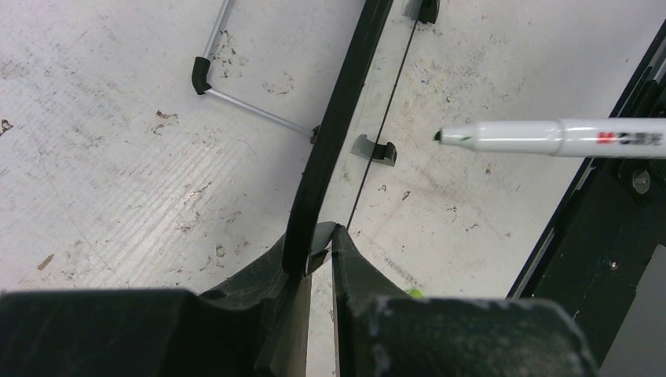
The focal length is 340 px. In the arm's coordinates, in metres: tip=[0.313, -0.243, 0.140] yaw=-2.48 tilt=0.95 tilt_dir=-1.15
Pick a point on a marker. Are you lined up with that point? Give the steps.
Marker: at (618, 137)
Where the gripper would land, going straight down: (275, 217)
Offset right in the picture ~ 0.053 m
Offset up in the picture ~ 0.029 m
Picture right, in the arm's axes = (cos(yaw), sin(yaw)) = (cos(-2.48), sin(-2.48)) = (-0.789, -0.614)
Picture up, in the arm's axes = (-sin(yaw), cos(yaw)) = (0.614, -0.789)
Move = offset right * picture right + offset up * picture up = 0.053 * (-0.789, -0.614) + 0.029 * (0.614, -0.789) = (-0.024, -0.055) m
Goal = tip + move = (0.313, -0.243) + (-0.024, -0.055) = (0.289, -0.298) m
Length of the move = sqrt((-0.024)**2 + (-0.055)**2) = 0.060 m
Lined up (within 0.02 m)? 0.060 >= 0.02, so no
